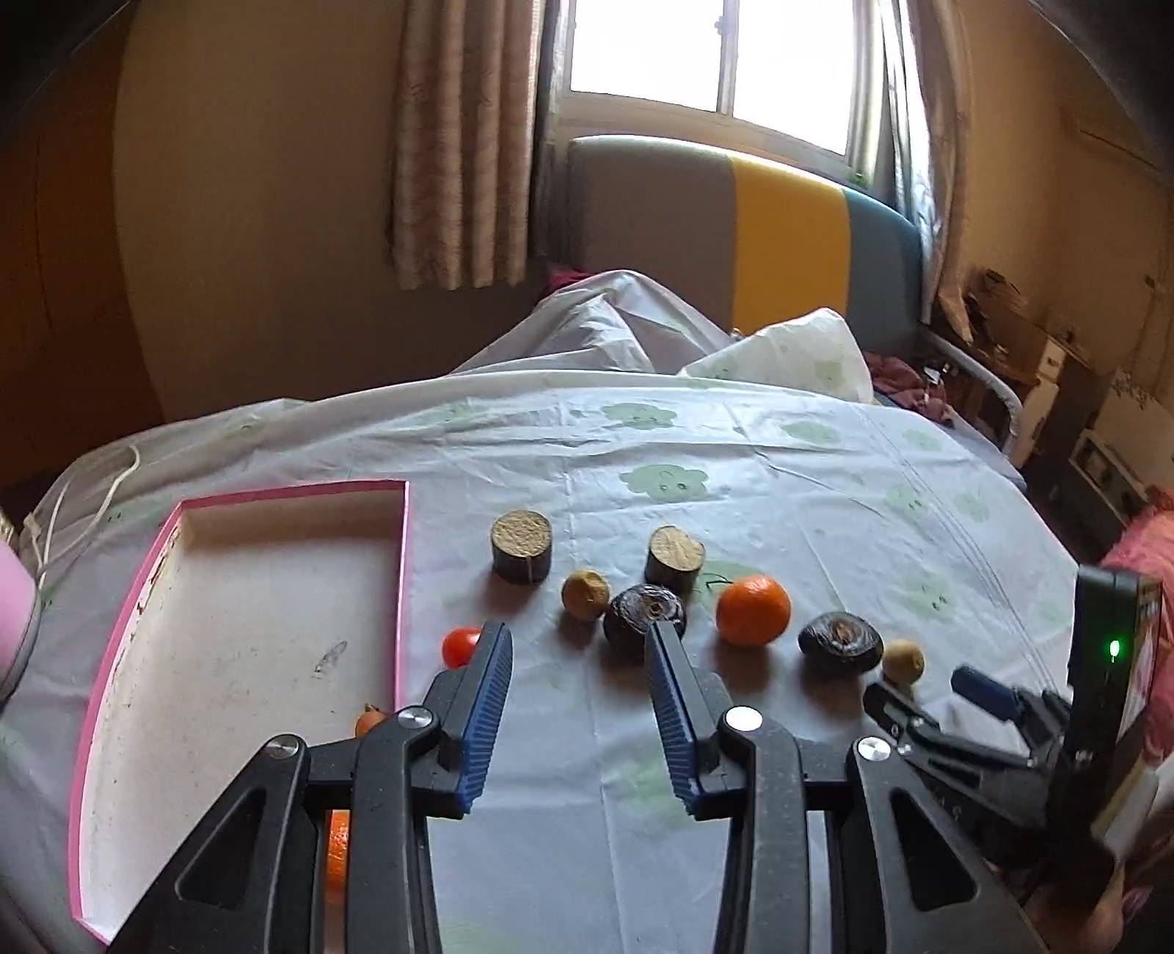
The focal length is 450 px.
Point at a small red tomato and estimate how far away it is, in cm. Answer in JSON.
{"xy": [454, 650], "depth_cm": 19.6}
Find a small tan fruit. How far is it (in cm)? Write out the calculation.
Position in the image: (585, 591)
Opposite edges: (576, 618), (595, 571)
Span in pixels = sqrt((595 - 576)^2 + (618 - 571)^2) = 51 px
Actual span: about 2.7 cm
Distance = focal length * actual span / span in pixels = 450 * 2.7 / 51 = 23.8 cm
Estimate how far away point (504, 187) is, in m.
0.782
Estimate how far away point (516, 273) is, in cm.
91.7
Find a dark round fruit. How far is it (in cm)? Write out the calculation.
Position in the image: (646, 604)
Opposite edges: (608, 641), (677, 597)
Span in pixels = sqrt((677 - 608)^2 + (641 - 597)^2) = 82 px
Actual span: about 4.2 cm
Distance = focal length * actual span / span in pixels = 450 * 4.2 / 82 = 23.0 cm
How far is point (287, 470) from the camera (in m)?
0.310
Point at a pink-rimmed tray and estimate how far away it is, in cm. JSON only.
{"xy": [258, 621], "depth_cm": 20.8}
